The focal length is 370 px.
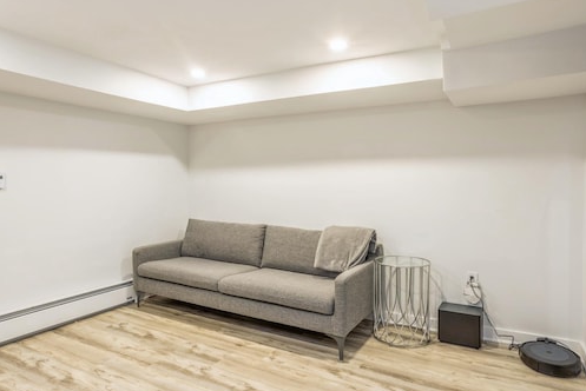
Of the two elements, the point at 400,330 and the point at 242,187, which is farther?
the point at 242,187

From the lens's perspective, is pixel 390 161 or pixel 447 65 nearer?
pixel 447 65

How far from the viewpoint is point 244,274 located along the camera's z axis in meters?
3.37

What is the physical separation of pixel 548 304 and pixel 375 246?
4.46ft

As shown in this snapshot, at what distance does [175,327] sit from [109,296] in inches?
36.1

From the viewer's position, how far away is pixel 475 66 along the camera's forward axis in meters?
2.37

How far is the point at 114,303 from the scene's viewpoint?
3.85 metres

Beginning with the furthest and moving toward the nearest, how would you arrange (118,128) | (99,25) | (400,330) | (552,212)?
(118,128)
(400,330)
(552,212)
(99,25)

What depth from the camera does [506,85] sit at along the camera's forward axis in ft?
7.78

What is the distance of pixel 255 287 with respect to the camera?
3.13 metres

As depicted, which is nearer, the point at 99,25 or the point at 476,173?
the point at 99,25

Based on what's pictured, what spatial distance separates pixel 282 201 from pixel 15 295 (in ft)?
8.01

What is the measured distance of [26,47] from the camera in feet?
8.39

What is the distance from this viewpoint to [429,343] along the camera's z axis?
9.86ft

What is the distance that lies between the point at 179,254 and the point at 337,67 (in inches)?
105

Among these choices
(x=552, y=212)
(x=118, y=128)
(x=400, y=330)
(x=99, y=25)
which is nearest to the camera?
(x=99, y=25)

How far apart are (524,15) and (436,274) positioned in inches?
82.4

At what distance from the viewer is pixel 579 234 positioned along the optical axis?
8.86ft

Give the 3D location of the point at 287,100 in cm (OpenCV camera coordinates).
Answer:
(-5, -85, 332)

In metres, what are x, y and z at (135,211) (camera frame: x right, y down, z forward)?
(-1.70, 0.17, 4.08)

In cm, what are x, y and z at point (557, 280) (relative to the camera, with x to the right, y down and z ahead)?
(198, 64, 279)

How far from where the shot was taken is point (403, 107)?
11.0 feet

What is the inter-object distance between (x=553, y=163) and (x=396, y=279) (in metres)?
1.55
